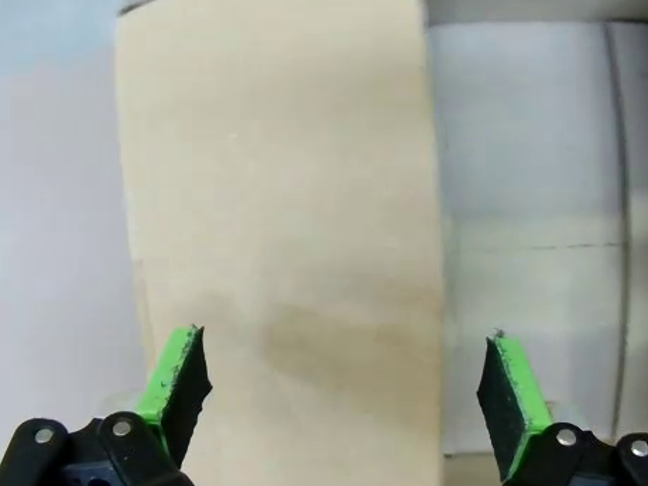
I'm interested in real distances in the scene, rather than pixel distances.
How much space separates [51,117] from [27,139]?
1.05 inches

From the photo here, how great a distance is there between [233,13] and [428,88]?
68 mm

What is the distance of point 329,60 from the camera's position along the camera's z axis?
0.436 ft

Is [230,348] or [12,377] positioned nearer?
[230,348]

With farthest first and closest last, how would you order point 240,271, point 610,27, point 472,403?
point 472,403 > point 610,27 > point 240,271

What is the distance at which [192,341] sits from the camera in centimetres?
13.2

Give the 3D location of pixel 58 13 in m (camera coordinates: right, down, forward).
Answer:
(-0.712, -0.611, 1.150)

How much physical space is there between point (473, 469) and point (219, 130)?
25.1 cm

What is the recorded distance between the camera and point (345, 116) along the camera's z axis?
13.3 centimetres

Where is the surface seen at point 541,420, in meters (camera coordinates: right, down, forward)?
(0.047, 0.039, 0.101)

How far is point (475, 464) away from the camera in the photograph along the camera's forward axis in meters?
0.28

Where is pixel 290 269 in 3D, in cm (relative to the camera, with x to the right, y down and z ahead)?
(-1.0, 0.8, 15.0)

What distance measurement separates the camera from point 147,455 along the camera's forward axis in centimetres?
8.7

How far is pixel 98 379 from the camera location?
0.33 meters

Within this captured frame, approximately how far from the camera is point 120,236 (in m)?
0.31

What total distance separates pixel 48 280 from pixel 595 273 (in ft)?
1.14

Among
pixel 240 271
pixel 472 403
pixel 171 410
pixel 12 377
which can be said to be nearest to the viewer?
pixel 171 410

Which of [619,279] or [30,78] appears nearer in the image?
[619,279]

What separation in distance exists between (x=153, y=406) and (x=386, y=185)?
7.8 cm

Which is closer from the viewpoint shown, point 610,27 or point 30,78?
point 610,27

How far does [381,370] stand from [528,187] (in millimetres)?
160

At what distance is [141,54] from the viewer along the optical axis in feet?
0.56

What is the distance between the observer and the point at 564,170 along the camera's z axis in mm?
250
